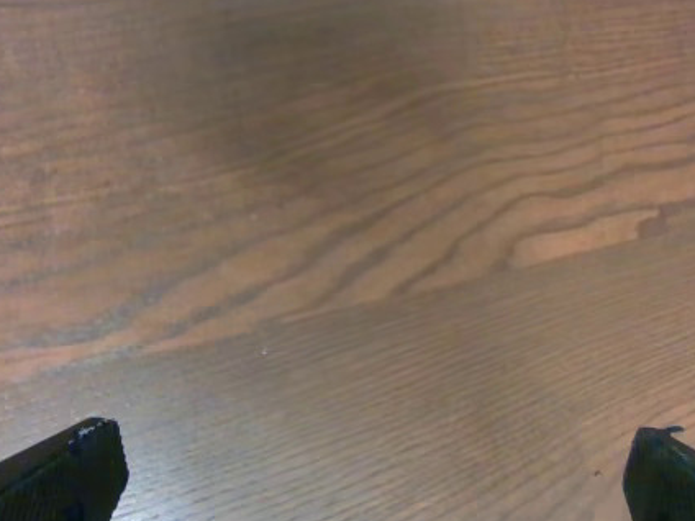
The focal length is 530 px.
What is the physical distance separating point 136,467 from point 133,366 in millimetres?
52

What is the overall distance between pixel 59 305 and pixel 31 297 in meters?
0.014

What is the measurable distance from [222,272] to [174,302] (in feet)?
0.096

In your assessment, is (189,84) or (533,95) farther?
(533,95)

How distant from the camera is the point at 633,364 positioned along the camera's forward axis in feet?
1.130

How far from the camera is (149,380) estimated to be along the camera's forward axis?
281 millimetres

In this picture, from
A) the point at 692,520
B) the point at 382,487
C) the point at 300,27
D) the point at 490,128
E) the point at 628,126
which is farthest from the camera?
the point at 628,126

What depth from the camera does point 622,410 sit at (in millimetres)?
339

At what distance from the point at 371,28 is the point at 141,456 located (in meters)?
0.280

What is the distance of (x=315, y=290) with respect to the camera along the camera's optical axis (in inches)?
12.01

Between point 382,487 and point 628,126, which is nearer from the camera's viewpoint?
point 382,487

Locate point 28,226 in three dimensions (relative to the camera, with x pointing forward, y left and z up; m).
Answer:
(0.277, 0.163, 0.017)

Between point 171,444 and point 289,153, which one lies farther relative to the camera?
point 289,153

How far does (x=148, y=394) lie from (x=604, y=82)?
355 mm

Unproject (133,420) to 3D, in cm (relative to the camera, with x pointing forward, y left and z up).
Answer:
(27.7, 11.0, -8.3)

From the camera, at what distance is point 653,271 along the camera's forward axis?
357mm

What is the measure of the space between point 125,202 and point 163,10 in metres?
0.112

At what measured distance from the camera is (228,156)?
304mm

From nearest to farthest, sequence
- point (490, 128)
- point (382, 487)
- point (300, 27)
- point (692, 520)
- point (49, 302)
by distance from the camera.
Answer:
1. point (692, 520)
2. point (49, 302)
3. point (382, 487)
4. point (300, 27)
5. point (490, 128)

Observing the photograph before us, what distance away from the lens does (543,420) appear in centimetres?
32.6

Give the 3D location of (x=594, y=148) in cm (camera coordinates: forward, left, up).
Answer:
(35.8, -16.9, 7.7)

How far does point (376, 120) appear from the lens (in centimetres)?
32.6

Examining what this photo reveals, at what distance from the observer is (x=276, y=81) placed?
31.5 centimetres
